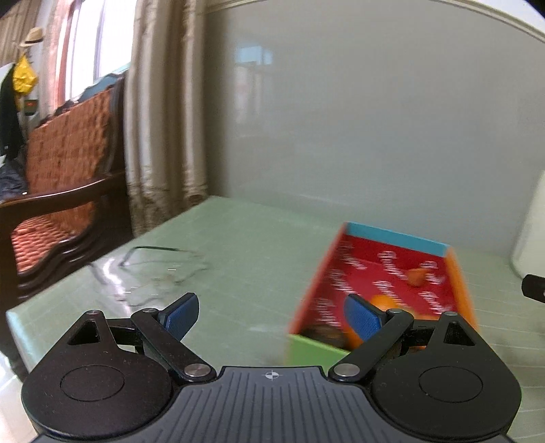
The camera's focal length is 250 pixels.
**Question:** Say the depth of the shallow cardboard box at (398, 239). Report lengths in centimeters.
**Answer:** About 33.6 cm

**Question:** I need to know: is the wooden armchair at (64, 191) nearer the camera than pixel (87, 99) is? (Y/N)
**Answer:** Y

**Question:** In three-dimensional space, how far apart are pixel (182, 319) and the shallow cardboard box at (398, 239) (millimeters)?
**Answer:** About 320 mm

